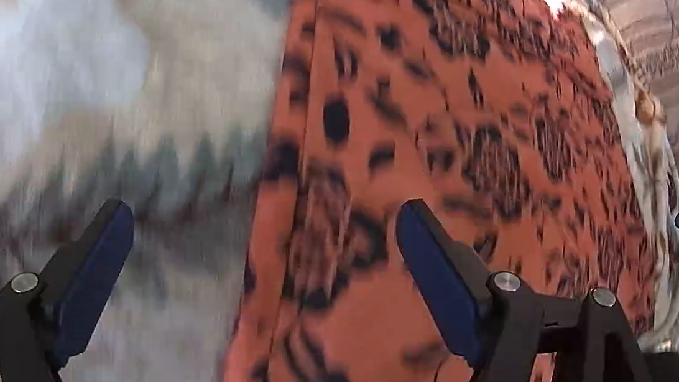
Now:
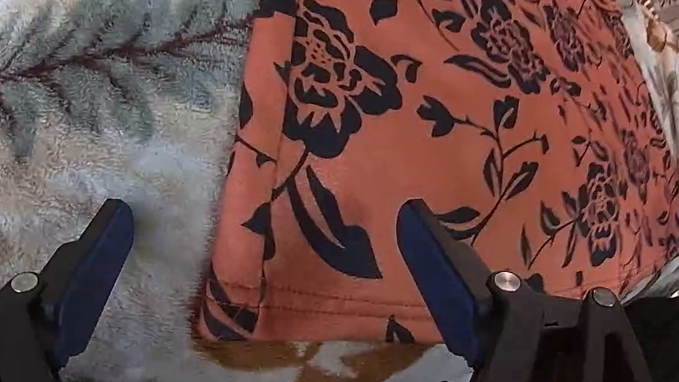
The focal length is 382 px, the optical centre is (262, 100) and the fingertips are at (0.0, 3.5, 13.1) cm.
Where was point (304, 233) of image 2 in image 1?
[294, 377]
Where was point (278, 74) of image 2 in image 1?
[280, 247]
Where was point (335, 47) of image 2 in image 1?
[332, 210]
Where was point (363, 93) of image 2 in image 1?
[354, 254]
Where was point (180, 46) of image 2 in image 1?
[189, 217]
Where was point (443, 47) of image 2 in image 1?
[433, 194]
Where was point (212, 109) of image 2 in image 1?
[219, 279]
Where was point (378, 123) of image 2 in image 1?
[365, 281]
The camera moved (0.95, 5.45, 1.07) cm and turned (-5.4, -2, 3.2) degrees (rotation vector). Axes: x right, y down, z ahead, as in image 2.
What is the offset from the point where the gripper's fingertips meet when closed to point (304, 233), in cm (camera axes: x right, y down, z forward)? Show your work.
Match in image 1: (294, 377)
Lens distortion: too large to triangulate
Depth by eye ≈ 12.7 cm
Right of the camera ≈ 1.5 cm
Down from the camera ≈ 4.6 cm
Offset = (right, down, depth) - fingertips = (1.5, 4.6, 12.7) - (0.0, 3.5, 13.1) = (1.5, 1.1, -0.4) cm
Would closing now pinch that exact spot? yes
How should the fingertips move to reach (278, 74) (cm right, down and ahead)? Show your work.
Match in image 1: (280, 247)
Lens distortion: small
Corrected for the turn = (280, 247) rotated by (5.4, 2, -3.2) degrees = (300, 206)
Shift in y = 206 - 74 = 132 px
Pixels from centre = 206 - 100 = 106 px
Depth = (focal length · move down - pixels from centre · move ahead) / shift = (382 · 5.45 - 106 · 1.07) / 132 = (2081.9 - 113.42) / 132 = 1968.48 / 132 = 14.9 cm
Right of the camera = (x - centre x) · depth / focal length = (278 - 262) · 14.9 / 382 = 0.6 cm
Down from the camera = (y - centre y) · depth / focal length = (74 - 100) · 14.9 / 382 = -1.0 cm
Offset = (right, down, depth) - fingertips = (0.6, -1.0, 14.9) - (0.0, 3.5, 13.1) = (0.6, -4.5, 1.8) cm
Would closing now pinch that exact spot? no
